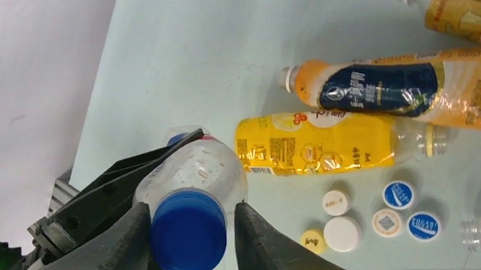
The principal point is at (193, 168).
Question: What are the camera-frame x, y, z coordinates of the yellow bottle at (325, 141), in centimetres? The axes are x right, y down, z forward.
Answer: 14.0, -2.9, 37.6

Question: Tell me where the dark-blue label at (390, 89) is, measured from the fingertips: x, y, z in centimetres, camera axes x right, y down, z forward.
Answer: 18.7, -9.3, 18.4

